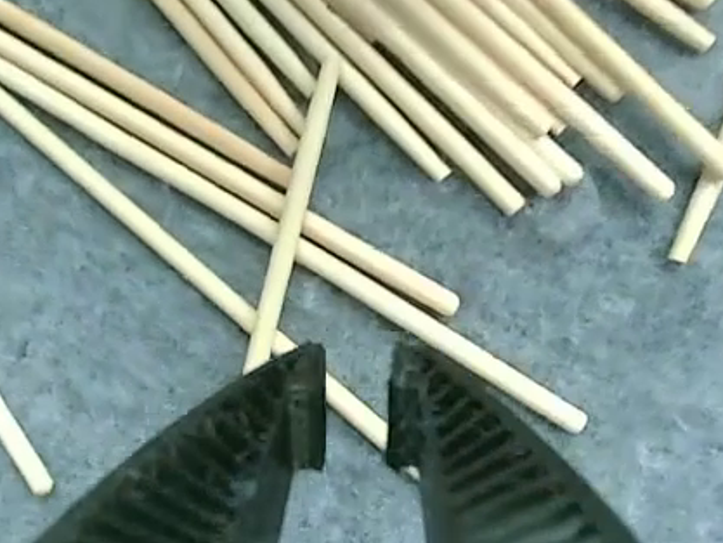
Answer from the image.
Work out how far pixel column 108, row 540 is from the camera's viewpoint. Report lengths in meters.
Around 0.087 m.
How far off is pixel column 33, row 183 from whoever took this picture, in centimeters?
Around 21.0 cm.
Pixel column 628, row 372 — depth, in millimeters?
Around 190 mm.
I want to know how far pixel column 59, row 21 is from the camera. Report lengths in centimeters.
Around 20.6 cm.
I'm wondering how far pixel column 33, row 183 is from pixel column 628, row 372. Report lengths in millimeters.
Around 161 mm.
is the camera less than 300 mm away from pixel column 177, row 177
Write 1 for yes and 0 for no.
1
